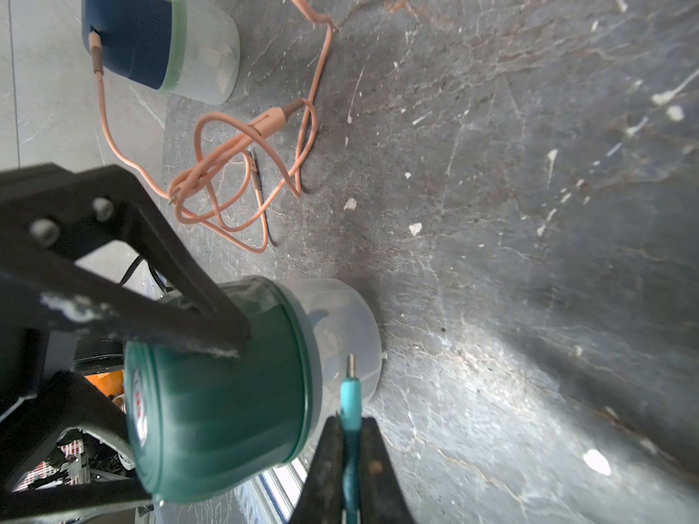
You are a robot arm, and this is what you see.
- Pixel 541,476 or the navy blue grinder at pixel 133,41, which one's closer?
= pixel 541,476
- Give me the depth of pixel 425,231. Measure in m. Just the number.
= 0.152
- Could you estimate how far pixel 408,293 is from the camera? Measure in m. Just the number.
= 0.161
